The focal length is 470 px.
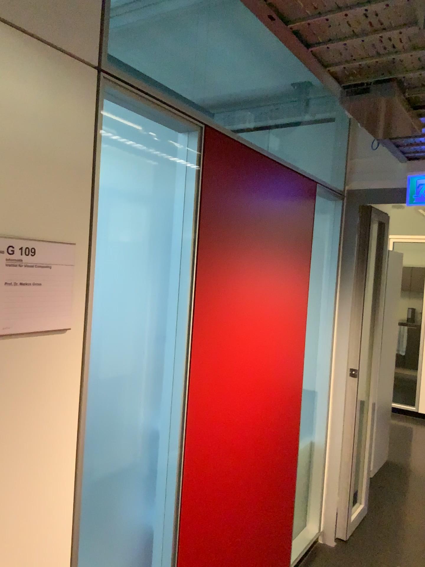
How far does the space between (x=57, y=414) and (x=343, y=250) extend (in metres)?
2.13

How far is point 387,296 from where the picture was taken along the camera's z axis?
3.95 meters

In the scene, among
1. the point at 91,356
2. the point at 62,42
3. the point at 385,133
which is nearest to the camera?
the point at 62,42

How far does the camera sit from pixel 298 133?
9.86ft

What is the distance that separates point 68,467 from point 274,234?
1294mm

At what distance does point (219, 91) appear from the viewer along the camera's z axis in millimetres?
3418

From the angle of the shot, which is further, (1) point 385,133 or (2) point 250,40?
(2) point 250,40

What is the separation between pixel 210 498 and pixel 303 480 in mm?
1150

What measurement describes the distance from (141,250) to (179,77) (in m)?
2.48

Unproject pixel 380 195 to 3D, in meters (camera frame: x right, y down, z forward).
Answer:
(1.00, -0.49, 2.79)

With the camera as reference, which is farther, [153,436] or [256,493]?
[256,493]

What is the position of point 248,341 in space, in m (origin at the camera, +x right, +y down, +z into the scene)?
(0.15, 0.26, 1.96)

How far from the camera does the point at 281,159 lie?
303cm

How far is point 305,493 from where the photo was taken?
9.05 ft

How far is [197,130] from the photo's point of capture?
1.60 m

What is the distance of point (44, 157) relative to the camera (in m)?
1.07

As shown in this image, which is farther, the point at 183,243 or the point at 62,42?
the point at 183,243

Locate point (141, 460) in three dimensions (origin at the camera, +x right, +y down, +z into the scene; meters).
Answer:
(-0.24, 0.62, 1.60)

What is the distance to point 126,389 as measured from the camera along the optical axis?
150 centimetres

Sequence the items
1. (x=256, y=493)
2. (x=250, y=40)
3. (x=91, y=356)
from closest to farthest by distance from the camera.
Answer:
(x=91, y=356)
(x=256, y=493)
(x=250, y=40)

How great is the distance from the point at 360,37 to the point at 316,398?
215 centimetres

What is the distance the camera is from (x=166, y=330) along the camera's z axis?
5.28ft

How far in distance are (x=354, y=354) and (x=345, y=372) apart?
129 mm
